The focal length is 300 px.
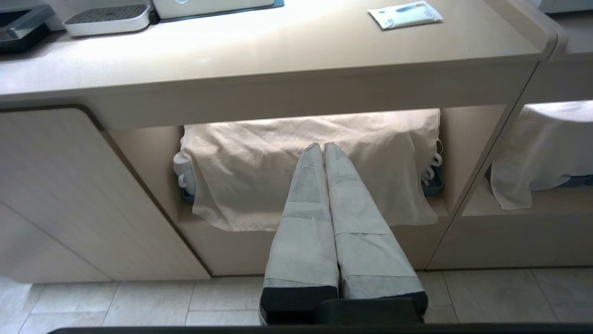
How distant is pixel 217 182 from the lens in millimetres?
896

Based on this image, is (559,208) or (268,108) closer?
(268,108)

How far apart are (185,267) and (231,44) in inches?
33.40

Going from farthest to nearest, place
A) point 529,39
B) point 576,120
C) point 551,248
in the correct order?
1. point 551,248
2. point 576,120
3. point 529,39

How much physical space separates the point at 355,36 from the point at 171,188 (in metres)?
0.647

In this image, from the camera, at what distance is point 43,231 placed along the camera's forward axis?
95.3cm

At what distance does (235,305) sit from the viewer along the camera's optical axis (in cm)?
115.9

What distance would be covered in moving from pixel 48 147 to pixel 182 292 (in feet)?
2.513

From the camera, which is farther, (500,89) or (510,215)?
(510,215)

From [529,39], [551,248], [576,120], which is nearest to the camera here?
[529,39]

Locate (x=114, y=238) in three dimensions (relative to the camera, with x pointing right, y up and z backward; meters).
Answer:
(-0.590, -0.220, -0.971)

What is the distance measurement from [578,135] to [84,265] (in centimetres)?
162.2

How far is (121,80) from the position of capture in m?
0.553

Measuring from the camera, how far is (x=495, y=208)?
88.2 cm

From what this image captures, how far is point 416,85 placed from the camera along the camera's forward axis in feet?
1.763

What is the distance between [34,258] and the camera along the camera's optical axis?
1098 millimetres

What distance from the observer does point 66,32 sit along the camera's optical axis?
29.46 inches

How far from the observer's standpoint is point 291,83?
21.05 inches

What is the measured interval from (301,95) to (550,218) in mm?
850

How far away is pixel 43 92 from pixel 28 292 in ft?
3.809

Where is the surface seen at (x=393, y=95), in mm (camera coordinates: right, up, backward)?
(178, 138, -553)

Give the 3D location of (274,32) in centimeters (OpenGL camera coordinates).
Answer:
(-4.7, 29.0, -63.2)

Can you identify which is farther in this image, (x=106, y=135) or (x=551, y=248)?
(x=551, y=248)
